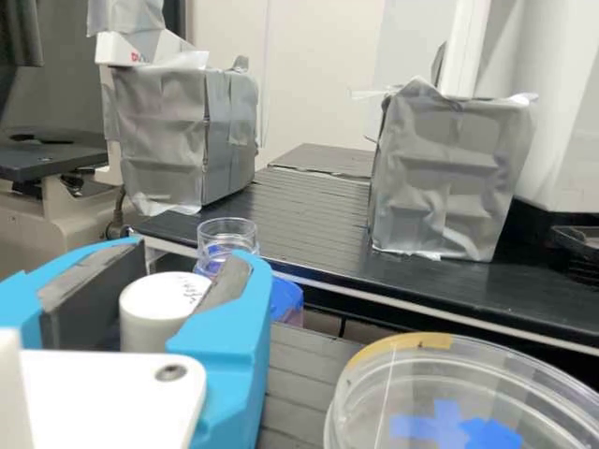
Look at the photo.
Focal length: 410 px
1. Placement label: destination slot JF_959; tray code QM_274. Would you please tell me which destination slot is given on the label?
The destination slot given is JF_959.
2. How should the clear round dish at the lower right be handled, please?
Gently, by its rim, please.
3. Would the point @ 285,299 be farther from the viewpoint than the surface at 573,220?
No.
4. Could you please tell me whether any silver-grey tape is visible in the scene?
Yes, silver-grey tape is visible in the scene.
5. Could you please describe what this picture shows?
A blue gripper is around a white round-topped item with handwriting on it, near clear round containers, with two blocky shapes covered in silver-grey tape on a dark surface behind.
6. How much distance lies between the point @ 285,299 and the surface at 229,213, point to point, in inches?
My estimate is 5.0 inches.
